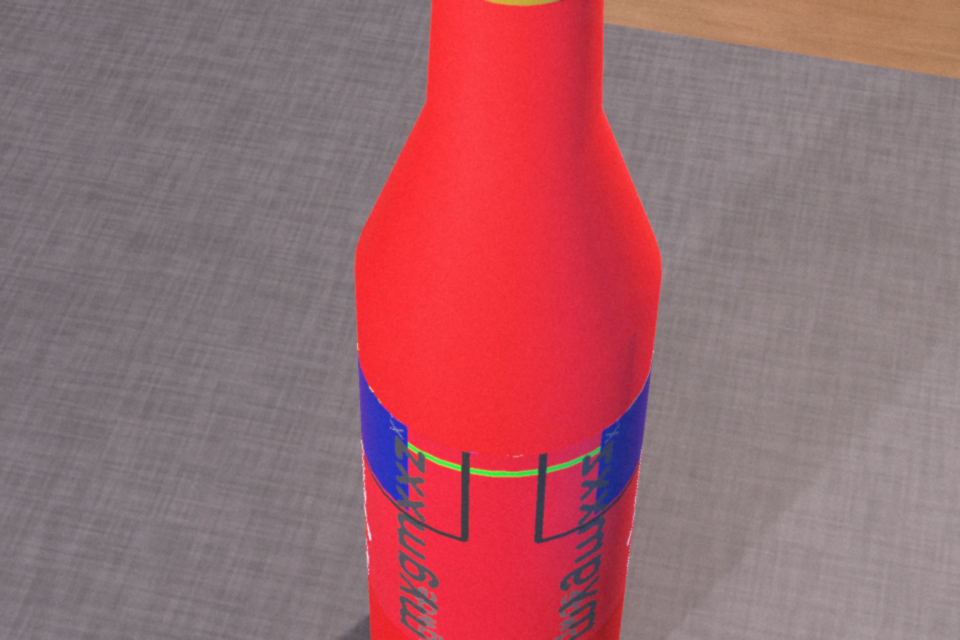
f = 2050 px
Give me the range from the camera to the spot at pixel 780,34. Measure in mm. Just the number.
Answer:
2035
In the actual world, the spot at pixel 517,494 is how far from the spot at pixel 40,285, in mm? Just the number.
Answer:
225
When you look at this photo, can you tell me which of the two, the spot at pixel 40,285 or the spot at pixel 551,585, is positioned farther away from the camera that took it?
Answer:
spot at pixel 40,285
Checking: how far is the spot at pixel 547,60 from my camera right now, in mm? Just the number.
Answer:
344
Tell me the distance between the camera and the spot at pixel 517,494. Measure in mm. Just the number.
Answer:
406
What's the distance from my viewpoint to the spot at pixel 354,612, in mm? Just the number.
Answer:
510
